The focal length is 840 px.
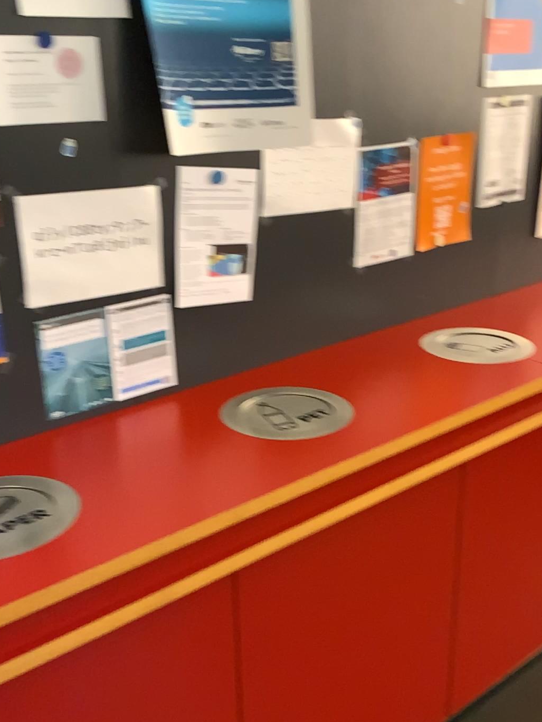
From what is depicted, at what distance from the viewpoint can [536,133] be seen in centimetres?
246

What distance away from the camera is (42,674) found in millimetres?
1253

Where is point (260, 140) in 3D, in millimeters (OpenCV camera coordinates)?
(-23, -478, 1835)

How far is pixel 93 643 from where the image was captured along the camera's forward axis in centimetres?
130

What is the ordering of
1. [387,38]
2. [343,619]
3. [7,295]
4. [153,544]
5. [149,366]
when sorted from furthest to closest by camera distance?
[387,38] > [149,366] > [343,619] > [7,295] > [153,544]

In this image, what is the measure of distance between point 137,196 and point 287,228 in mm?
411

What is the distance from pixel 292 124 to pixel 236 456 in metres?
0.77

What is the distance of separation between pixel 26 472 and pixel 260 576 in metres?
0.46

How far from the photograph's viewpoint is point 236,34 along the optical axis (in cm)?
174

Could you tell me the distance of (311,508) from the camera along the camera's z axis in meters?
1.53

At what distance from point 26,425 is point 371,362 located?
0.84 metres

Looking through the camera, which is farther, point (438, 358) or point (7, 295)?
point (438, 358)

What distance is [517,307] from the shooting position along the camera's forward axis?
2432 millimetres

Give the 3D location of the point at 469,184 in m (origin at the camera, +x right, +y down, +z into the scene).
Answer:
(0.56, -0.50, 2.38)

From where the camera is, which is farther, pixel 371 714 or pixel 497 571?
pixel 497 571

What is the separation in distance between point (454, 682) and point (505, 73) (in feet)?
5.35

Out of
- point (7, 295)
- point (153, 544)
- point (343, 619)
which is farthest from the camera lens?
point (343, 619)

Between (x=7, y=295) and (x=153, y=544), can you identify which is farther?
(x=7, y=295)

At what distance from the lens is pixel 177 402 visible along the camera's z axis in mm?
1843

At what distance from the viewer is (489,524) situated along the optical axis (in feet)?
6.44

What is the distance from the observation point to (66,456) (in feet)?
5.25

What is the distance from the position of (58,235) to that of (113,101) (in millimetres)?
275

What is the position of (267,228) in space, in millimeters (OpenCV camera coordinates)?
(-6, -305, 1930)
